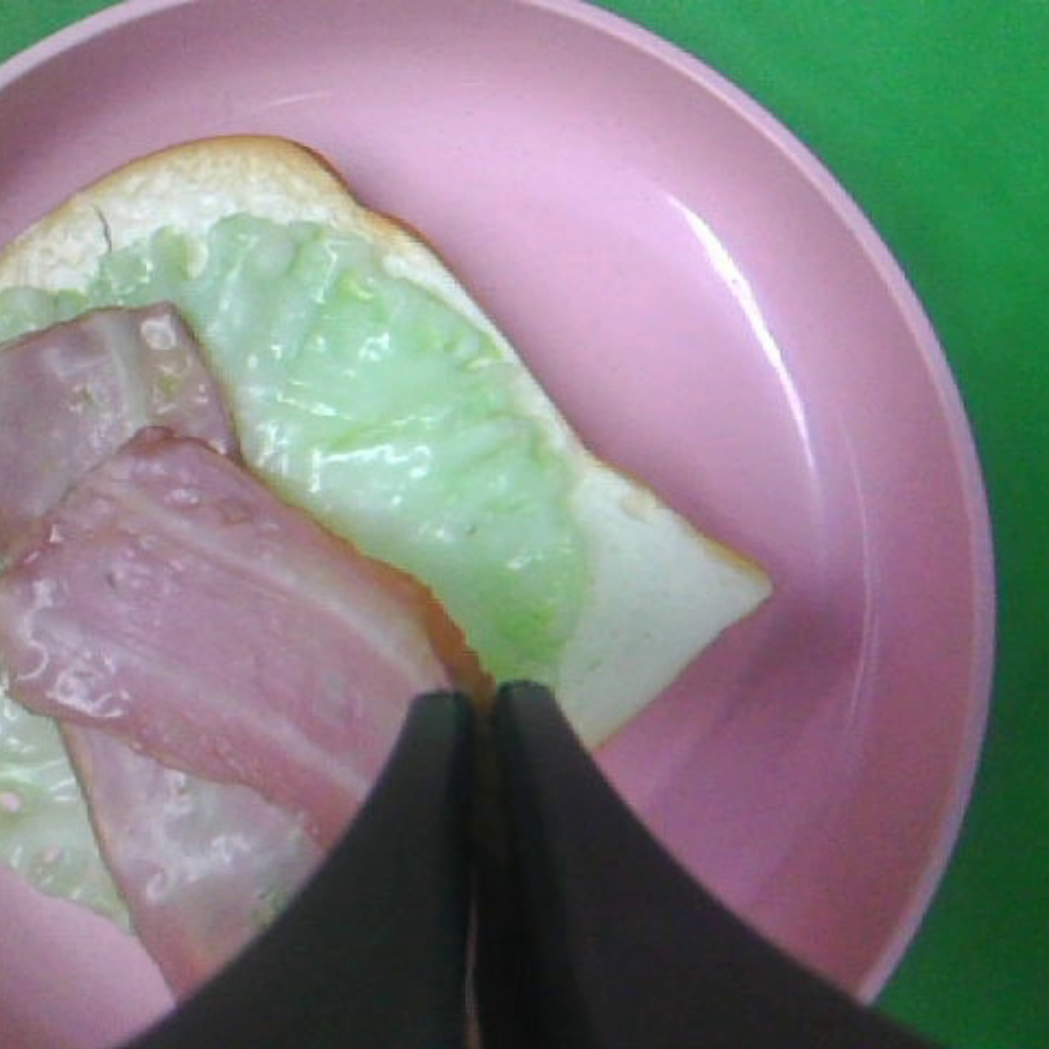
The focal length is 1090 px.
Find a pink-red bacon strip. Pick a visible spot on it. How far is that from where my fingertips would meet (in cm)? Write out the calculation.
Where the fingertips would meet: pixel (462, 769), depth ~ 12.0 cm
Pink-red bacon strip: pixel (178, 613), depth ~ 15.9 cm
Forward = object depth - fingertip depth = 15.9 - 12.0 = 3.9 cm
Right of the fingertips ~ -4.1 cm
Down from the fingertips ~ -1.3 cm
Distance = sqrt(forward**2 + right**2 + down**2) = sqrt(3.9**2 + (-4.1)**2 + (-1.3)**2) = 5.8 cm
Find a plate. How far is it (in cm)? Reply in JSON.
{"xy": [711, 311], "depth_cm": 20.3}
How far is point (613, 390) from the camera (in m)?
0.203
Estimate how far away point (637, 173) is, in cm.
20.1
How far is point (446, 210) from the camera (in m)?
0.206
